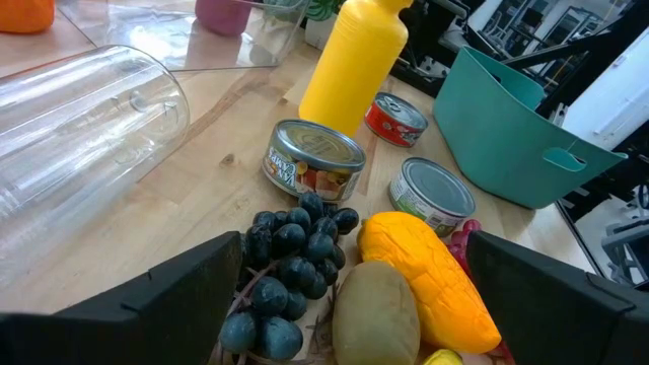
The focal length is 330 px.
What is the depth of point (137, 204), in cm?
21.0
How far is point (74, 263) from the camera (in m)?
0.169
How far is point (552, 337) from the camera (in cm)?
7.3
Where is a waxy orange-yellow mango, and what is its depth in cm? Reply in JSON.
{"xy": [431, 275], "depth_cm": 21.0}
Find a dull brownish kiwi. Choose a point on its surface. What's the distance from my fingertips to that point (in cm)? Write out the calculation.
Where the fingertips would meet: pixel (357, 243), depth ≈ 11.0 cm
Dull brownish kiwi: pixel (375, 314), depth ≈ 17.3 cm
Forward = object depth - fingertip depth = 17.3 - 11.0 = 6.3 cm
Right of the fingertips ≈ 1.5 cm
Down from the fingertips ≈ 4.9 cm
Straight-line distance = sqrt(forward^2 + right^2 + down^2) = sqrt(6.3^2 + 1.5^2 + 4.9^2) = 8.1 cm
